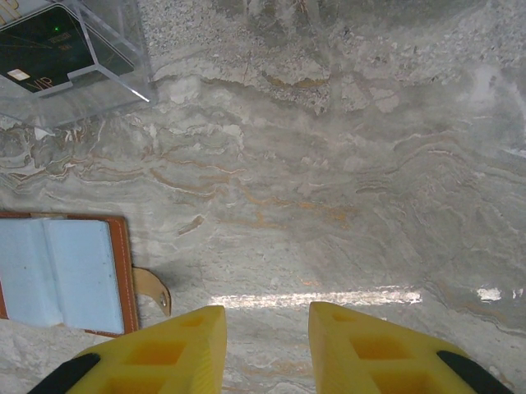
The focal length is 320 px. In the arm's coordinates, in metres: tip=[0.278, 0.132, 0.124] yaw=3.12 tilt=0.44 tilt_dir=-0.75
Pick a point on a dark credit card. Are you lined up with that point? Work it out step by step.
Dark credit card: pixel (58, 46)
Spot straight below the gripper: (327, 228)
Gap right in the picture ≈ -0.152 m
Gap up in the picture ≈ 0.113 m
Picture right, in the arm's axes = (cos(yaw), sin(yaw)) = (cos(3.12), sin(3.12)) = (-1.000, 0.022)
Picture up, in the arm's axes = (-sin(yaw), cos(yaw)) = (-0.022, -1.000)
Move = gap right × picture right + gap up × picture up = -0.152 × (-1.000, 0.022) + 0.113 × (-0.022, -1.000) = (0.150, -0.116) m
Goal = tip + move = (0.278, 0.132) + (0.150, -0.116) = (0.428, 0.016) m
Length of the move = √(0.150² + (-0.116)²) = 0.190 m
Lined up (within 0.02 m)? 0.190 ≥ 0.02, so no
